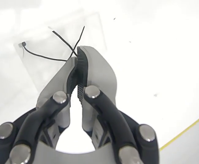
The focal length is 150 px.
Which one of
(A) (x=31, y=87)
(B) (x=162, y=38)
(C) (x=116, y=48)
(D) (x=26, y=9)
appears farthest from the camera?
(B) (x=162, y=38)

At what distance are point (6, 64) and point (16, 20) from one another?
5.9cm

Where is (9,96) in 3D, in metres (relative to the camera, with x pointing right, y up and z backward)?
(-0.122, -0.022, -0.188)

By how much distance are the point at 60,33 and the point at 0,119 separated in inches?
6.02

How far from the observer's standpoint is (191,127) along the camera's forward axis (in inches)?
88.02

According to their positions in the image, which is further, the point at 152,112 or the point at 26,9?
the point at 152,112

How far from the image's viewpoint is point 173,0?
0.23 meters

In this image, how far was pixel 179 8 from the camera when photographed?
0.816 ft

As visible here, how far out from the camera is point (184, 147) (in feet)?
8.02

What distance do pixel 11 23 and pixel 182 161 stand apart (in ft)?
10.35

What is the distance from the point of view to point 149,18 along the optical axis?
23.0 cm

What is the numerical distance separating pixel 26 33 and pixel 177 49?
27.0cm

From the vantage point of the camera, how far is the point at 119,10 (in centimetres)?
20.0

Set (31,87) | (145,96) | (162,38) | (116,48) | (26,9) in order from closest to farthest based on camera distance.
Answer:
(26,9)
(31,87)
(116,48)
(162,38)
(145,96)

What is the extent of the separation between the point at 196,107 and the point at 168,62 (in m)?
0.19

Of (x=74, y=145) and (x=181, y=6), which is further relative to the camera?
(x=74, y=145)

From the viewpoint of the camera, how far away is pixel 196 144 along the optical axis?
2.58 m

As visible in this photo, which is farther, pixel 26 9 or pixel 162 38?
pixel 162 38

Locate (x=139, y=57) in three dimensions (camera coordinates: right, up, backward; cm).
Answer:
(6.9, 4.3, -25.9)

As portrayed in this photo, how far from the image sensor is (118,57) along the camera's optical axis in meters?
0.24

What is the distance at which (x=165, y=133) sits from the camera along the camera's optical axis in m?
0.41

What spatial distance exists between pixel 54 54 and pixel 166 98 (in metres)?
0.26

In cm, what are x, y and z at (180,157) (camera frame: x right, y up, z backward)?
(120.8, -111.4, -254.2)
